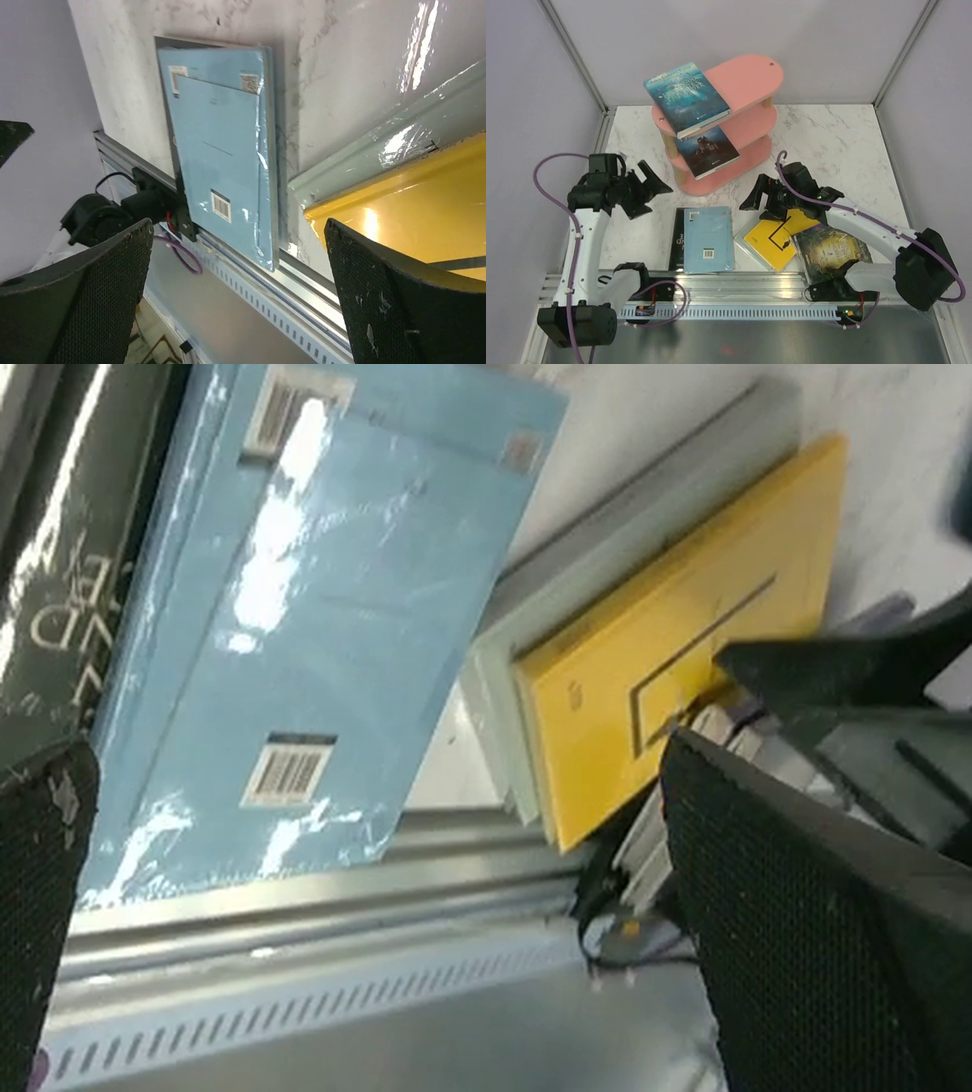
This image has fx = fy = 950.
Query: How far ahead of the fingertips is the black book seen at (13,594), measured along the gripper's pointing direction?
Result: I'd say 0.097 metres.
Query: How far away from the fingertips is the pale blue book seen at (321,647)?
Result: About 0.185 metres from the pale blue book seen at (321,647).
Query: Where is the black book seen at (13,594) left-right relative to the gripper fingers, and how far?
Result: From here, 0.105 metres left.
